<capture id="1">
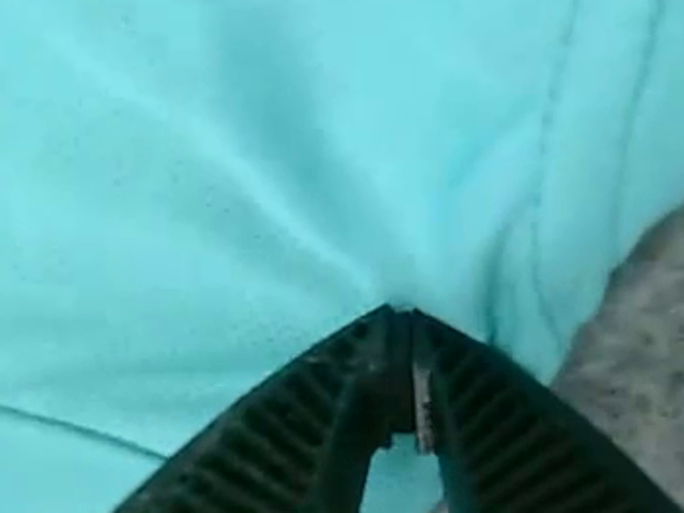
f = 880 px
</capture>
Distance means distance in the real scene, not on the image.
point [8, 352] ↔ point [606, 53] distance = 9.5 cm
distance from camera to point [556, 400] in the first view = 10.5 cm
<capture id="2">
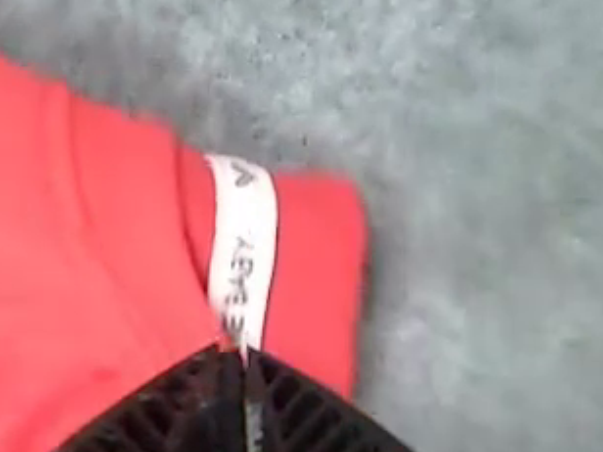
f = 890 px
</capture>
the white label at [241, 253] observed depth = 15.4 cm
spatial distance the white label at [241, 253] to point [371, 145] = 3.2 cm
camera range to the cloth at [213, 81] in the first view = 11.2 cm
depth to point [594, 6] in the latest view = 15.9 cm
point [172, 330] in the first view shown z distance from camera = 13.0 cm
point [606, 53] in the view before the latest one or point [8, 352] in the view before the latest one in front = Point [606, 53] in the view before the latest one
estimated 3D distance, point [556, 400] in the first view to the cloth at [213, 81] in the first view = 5.8 cm
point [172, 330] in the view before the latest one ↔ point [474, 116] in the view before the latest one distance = 5.3 cm
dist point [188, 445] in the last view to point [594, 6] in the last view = 10.4 cm
